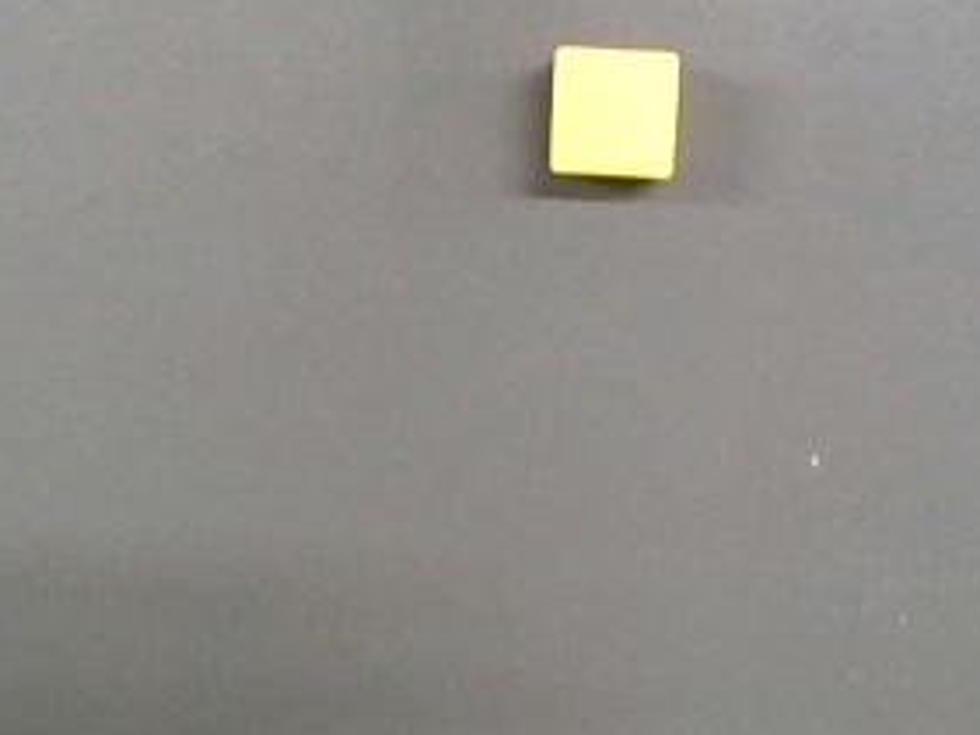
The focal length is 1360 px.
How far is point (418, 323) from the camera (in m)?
0.61
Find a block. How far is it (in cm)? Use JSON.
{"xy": [617, 113], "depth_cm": 54.7}
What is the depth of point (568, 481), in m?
0.62
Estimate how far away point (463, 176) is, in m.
0.60
